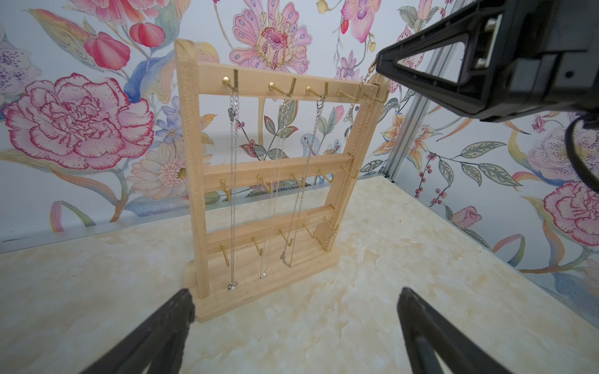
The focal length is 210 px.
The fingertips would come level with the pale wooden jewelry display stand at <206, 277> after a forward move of 12 centimeters.
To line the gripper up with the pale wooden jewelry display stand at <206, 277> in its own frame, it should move 11 centimeters to the left and 13 centimeters down.
